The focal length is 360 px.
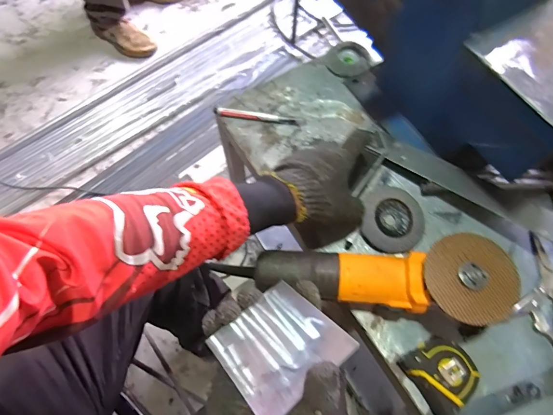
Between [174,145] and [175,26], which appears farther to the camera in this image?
[175,26]

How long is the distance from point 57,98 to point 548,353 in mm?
1455

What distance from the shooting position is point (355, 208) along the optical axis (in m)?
0.435

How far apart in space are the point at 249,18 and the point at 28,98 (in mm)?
823

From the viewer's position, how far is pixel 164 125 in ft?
3.925

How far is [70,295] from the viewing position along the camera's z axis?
0.280 m

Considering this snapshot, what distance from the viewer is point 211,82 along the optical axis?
4.098 ft

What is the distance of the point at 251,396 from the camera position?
297mm

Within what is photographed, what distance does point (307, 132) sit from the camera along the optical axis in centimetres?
57.2

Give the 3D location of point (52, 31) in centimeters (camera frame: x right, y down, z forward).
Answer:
(-83.2, -65.5, 133.8)

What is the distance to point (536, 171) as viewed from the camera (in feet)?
1.718

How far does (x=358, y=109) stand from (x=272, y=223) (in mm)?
303

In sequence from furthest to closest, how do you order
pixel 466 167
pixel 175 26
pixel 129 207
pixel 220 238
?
1. pixel 175 26
2. pixel 466 167
3. pixel 220 238
4. pixel 129 207

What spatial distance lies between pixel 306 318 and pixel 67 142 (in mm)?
1112

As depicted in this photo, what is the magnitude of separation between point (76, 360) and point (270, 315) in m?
0.274

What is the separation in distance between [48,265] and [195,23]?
1.339 meters

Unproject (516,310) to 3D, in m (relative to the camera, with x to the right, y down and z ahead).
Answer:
(0.308, 0.132, 0.461)

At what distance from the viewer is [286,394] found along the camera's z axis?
0.290 metres

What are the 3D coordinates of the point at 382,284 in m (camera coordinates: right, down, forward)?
(0.124, 0.090, 0.420)

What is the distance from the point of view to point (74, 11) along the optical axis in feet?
4.472

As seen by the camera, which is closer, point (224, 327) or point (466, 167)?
point (224, 327)

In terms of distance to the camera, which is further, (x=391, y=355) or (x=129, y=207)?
(x=391, y=355)

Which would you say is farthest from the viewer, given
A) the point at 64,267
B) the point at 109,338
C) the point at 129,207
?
the point at 109,338
